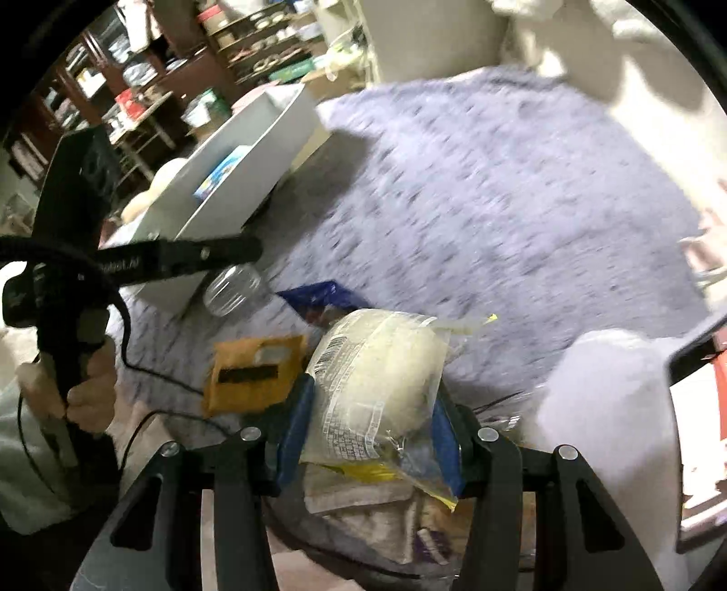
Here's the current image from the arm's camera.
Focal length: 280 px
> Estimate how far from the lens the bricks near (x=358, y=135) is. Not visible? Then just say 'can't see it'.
can't see it
